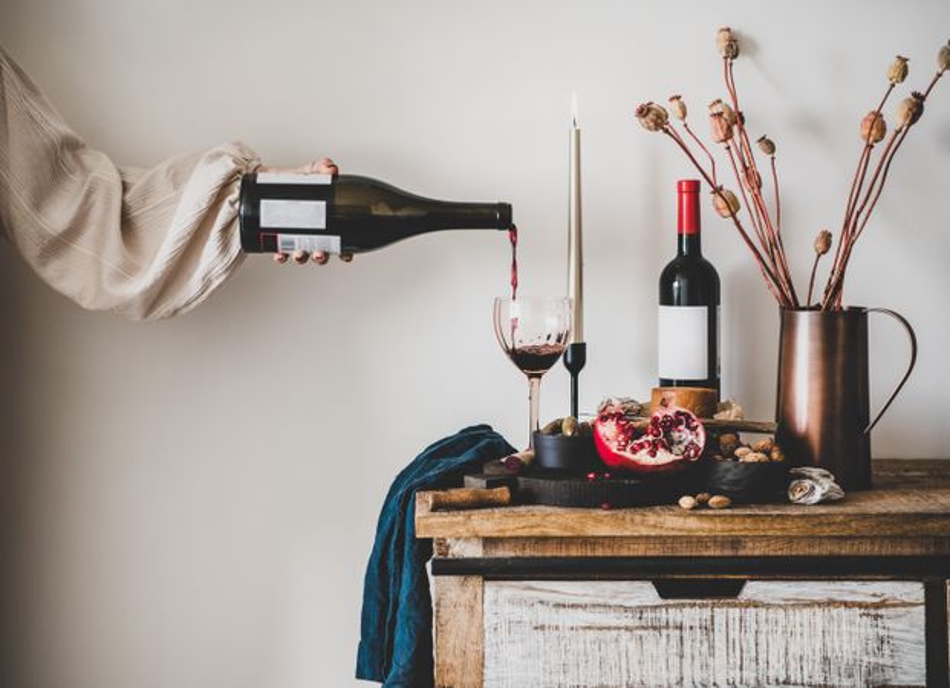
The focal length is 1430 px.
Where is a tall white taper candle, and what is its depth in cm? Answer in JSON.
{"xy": [574, 234], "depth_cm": 165.7}
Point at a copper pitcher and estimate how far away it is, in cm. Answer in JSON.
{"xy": [829, 390], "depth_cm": 157.2}
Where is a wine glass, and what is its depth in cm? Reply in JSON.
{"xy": [533, 340], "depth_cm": 158.5}
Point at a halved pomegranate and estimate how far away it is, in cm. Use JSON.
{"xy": [647, 438], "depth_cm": 150.0}
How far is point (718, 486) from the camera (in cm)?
150.4
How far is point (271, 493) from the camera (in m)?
1.876
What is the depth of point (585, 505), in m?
1.484
